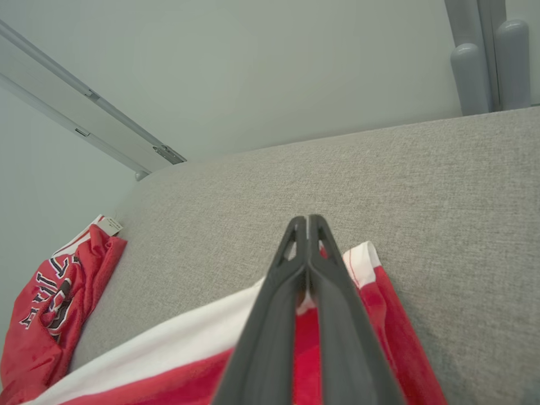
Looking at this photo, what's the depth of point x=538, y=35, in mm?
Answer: About 315 mm.
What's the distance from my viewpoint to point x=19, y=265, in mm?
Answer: It's about 793 mm away.
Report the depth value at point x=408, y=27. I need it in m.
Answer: Around 0.37 m.
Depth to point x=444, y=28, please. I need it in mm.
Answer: The camera is 352 mm from point x=444, y=28.
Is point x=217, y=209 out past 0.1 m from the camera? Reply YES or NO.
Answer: YES
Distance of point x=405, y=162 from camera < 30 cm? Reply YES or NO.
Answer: YES
